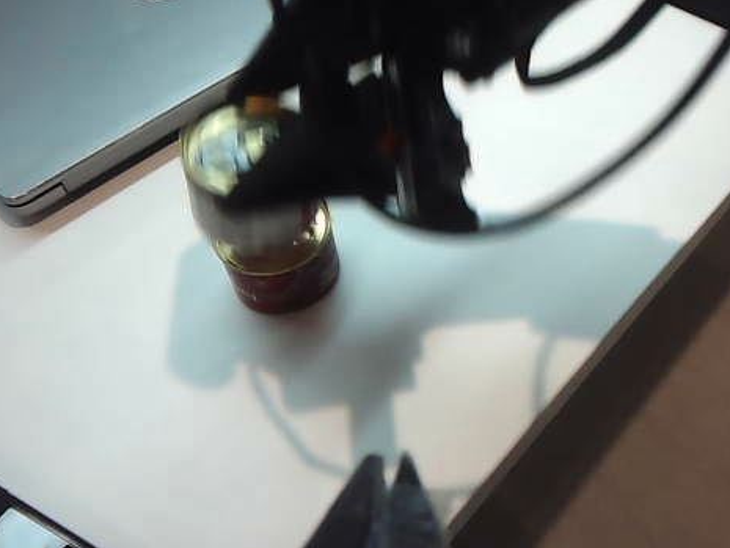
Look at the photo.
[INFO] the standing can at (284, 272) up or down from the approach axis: down
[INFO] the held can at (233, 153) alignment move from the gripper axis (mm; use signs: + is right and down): (-78, 38)
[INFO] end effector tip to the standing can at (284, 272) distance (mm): 229
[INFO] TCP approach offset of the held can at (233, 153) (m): 0.182
